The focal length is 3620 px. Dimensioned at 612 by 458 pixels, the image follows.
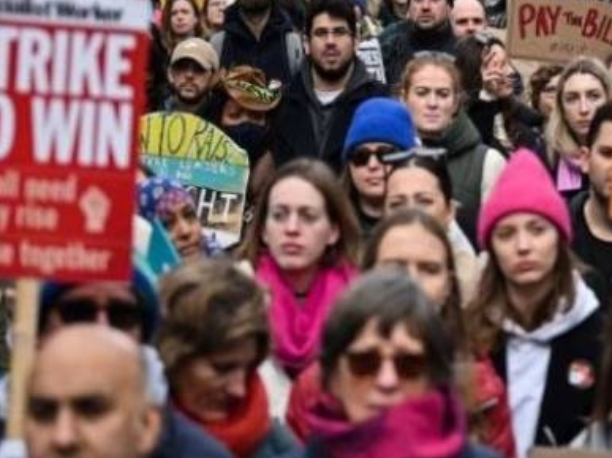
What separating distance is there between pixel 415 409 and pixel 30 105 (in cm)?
83

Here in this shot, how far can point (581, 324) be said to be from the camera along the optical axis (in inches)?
293

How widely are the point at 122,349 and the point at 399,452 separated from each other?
23.6 inches

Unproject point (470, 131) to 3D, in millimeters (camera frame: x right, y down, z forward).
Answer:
(476, -281, 10471)

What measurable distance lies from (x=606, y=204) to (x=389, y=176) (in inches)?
21.4

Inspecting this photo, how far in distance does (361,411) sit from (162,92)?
6.85 meters

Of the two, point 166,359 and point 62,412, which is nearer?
point 62,412

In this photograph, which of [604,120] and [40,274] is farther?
[604,120]

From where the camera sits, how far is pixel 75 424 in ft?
17.4

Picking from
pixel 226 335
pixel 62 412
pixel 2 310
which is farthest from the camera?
pixel 2 310

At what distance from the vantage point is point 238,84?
455 inches

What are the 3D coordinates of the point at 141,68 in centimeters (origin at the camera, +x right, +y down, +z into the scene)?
(-27, -27, 602)

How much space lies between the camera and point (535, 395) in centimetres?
730

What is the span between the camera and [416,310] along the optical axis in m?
6.06

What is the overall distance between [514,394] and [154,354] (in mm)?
1107

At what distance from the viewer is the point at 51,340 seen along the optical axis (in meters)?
5.45

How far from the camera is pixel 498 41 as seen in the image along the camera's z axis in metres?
13.3

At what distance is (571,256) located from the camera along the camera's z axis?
7.72 meters

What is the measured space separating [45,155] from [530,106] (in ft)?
21.5

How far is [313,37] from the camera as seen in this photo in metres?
11.7

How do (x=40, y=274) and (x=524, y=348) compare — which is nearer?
(x=40, y=274)

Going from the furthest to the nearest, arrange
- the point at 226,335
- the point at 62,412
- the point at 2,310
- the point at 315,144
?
the point at 315,144 > the point at 2,310 > the point at 226,335 > the point at 62,412

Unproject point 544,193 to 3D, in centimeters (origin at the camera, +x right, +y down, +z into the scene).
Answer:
(50, -7, 758)
